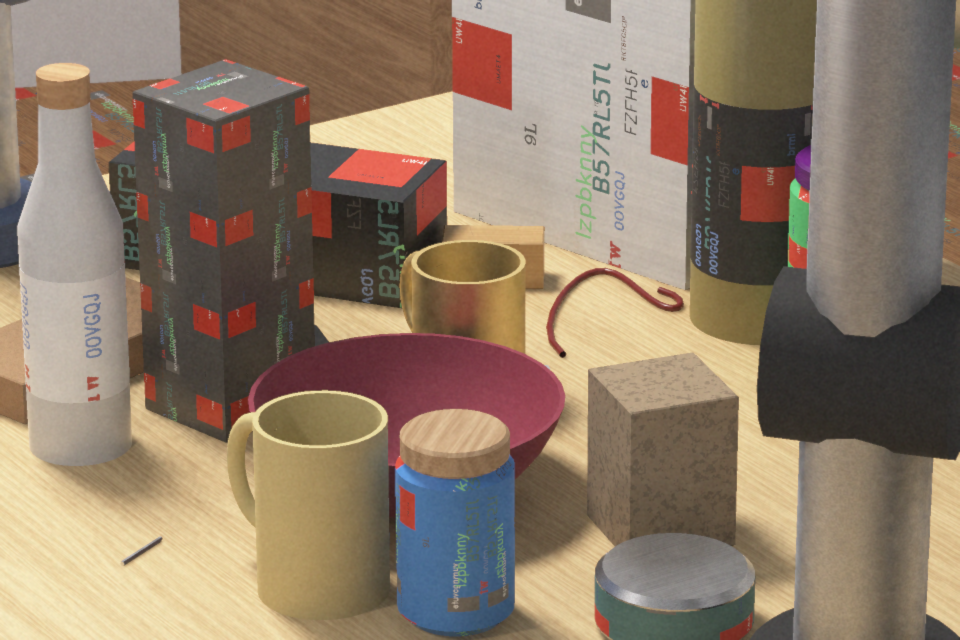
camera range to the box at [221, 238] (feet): 7.5
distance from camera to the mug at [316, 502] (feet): 6.9
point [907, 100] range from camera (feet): 6.2
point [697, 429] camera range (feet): 7.1
